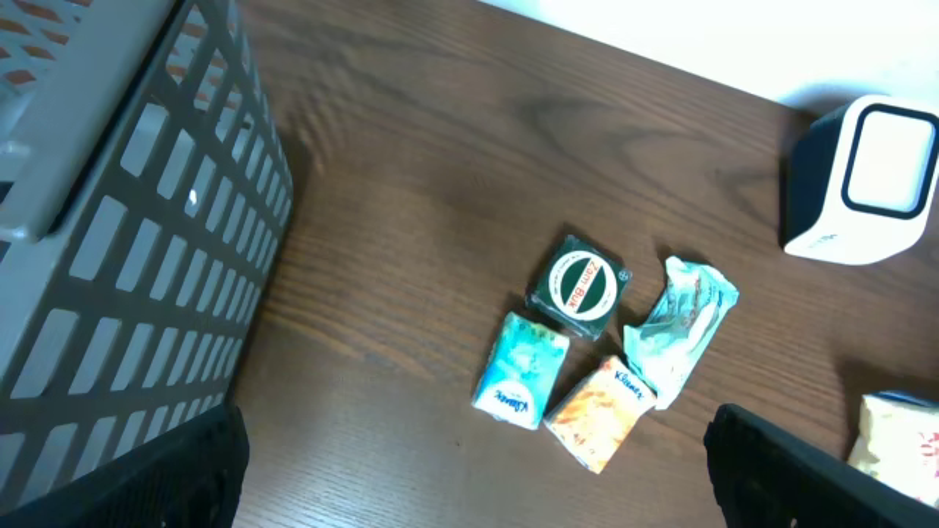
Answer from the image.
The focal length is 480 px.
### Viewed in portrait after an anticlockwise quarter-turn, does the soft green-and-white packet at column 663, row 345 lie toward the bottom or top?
top

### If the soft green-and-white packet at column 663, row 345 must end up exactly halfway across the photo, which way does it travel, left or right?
left

